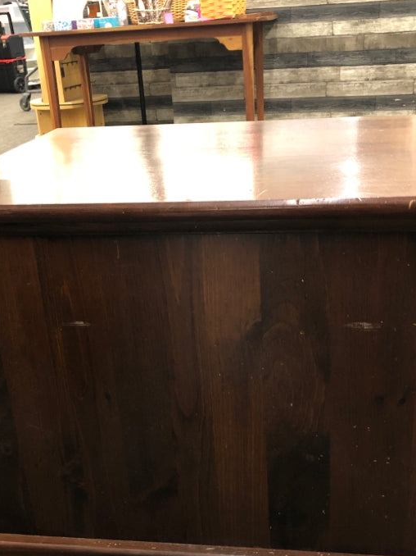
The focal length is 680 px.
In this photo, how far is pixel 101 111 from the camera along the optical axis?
15.0 ft

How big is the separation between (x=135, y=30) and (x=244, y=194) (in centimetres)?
289

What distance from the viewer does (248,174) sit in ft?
3.04

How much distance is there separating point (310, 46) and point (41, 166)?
10.4ft

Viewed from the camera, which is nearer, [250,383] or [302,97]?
[250,383]

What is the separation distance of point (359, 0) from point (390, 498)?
11.4ft

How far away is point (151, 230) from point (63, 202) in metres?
0.11

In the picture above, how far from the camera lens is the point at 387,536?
0.92 metres

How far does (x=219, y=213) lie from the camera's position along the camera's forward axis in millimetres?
784

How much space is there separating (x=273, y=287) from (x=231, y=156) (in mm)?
296

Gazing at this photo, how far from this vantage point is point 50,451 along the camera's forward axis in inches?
38.1

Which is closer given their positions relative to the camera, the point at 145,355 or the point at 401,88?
the point at 145,355

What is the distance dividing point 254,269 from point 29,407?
0.38 metres

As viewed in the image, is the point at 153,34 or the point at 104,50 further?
the point at 104,50

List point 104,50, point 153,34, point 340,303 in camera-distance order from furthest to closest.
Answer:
point 104,50 → point 153,34 → point 340,303

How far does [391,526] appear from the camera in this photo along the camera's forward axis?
0.91 meters

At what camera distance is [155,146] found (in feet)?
3.86

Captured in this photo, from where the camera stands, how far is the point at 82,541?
1.00 m

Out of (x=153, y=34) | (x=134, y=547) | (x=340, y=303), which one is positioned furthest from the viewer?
(x=153, y=34)

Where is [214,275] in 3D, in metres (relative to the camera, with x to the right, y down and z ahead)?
(0.01, 0.00, 0.84)

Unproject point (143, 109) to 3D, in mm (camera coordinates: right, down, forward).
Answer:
(-397, -1035, 4299)

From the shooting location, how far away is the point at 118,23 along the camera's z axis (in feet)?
11.5

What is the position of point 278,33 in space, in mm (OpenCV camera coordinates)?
(396, -1362, 3926)
